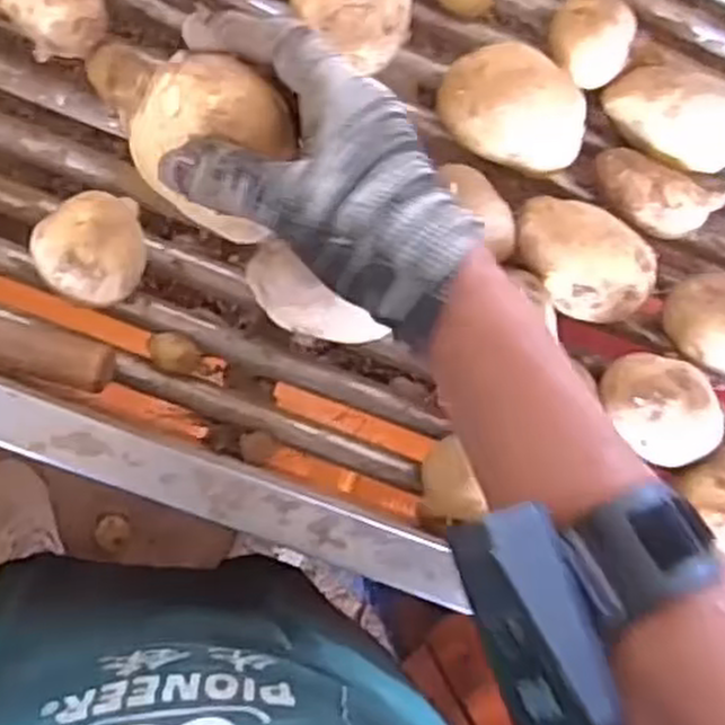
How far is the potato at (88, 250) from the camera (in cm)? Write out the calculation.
Endpoints: (28, 249), (147, 249)
Actual size ≈ 6.0 cm
Apparent size = 147 - 28 = 119 px
Focal length ≈ 870 px
Distance = focal length × actual size / apparent size = 870 × 6.0 / 119 = 43.9 cm
